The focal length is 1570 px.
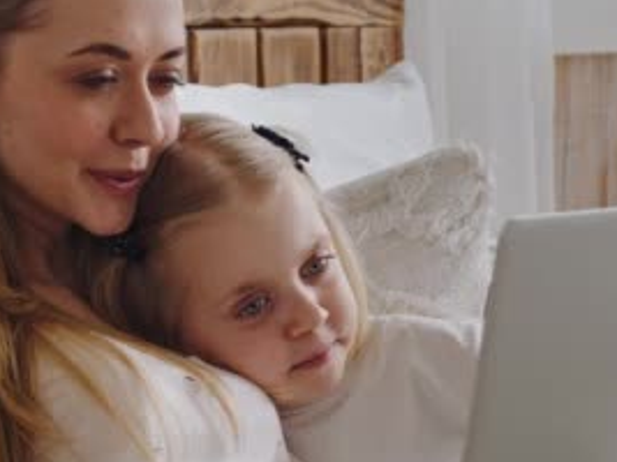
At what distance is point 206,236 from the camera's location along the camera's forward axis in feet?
4.28

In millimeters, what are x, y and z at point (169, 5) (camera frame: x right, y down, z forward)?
(-116, -189, 1319)

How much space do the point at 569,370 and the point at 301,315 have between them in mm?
394

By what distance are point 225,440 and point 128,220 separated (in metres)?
0.21

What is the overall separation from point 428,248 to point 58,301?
45cm

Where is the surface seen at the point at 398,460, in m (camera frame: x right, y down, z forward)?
(0.08, 0.20, 1.39)

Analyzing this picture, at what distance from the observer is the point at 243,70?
2.02m

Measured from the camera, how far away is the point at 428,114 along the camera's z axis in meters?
2.09

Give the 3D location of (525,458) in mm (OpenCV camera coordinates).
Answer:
(132, 139, 955)

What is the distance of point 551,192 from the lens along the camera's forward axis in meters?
2.28

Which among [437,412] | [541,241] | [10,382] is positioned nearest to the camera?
[541,241]

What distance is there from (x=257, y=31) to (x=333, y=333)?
2.56ft

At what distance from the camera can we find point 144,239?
134 cm

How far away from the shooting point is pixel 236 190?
1.31 metres

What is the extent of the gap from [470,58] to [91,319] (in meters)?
1.12

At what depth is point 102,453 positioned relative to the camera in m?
1.15

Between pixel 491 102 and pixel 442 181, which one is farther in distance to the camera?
pixel 491 102

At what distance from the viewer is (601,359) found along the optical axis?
0.96m

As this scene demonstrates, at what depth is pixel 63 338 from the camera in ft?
3.91

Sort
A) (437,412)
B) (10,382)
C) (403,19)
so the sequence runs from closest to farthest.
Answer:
(10,382) < (437,412) < (403,19)

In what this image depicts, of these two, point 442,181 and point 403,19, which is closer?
point 442,181

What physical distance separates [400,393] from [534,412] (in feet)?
1.53

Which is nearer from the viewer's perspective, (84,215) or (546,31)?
(84,215)
